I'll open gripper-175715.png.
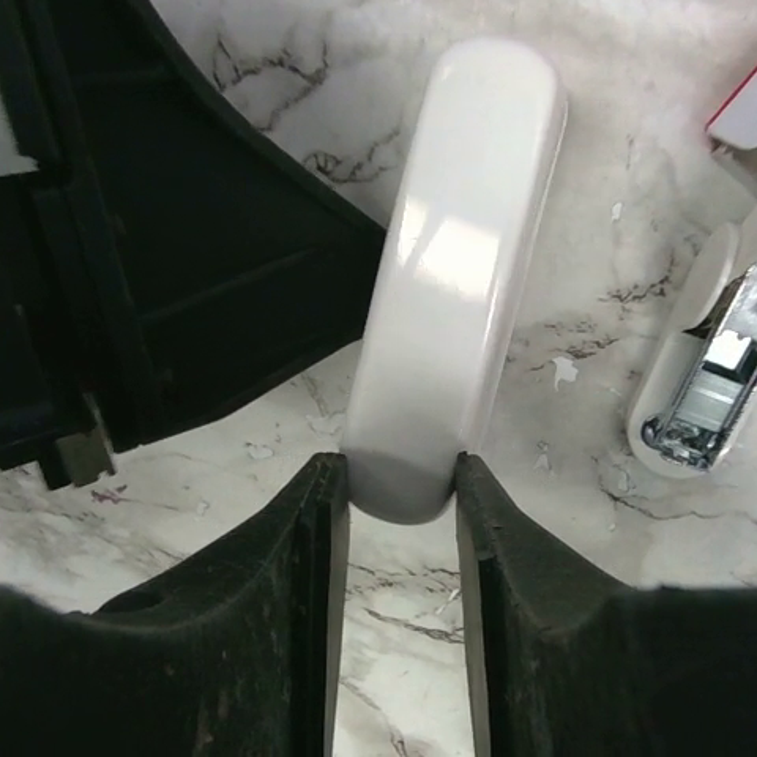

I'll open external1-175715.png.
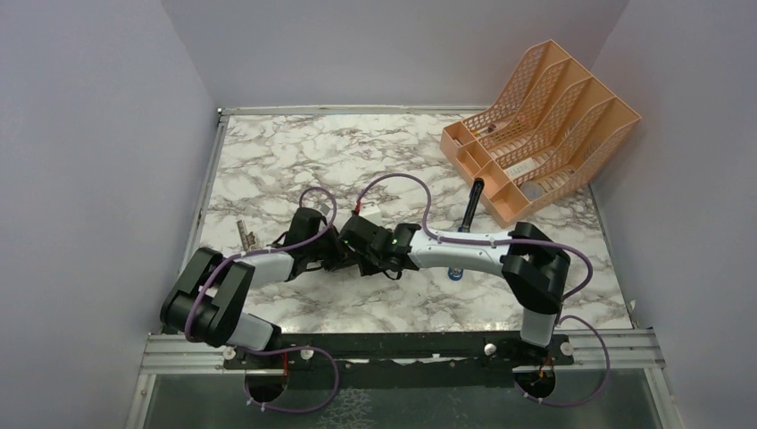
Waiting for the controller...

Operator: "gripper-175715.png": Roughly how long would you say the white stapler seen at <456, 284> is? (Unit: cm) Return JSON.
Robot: {"estimate_cm": 10.0}
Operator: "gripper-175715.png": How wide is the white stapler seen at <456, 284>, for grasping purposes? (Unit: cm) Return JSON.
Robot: {"estimate_cm": 2.9}
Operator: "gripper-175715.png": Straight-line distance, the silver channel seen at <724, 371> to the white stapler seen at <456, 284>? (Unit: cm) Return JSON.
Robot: {"estimate_cm": 7.0}
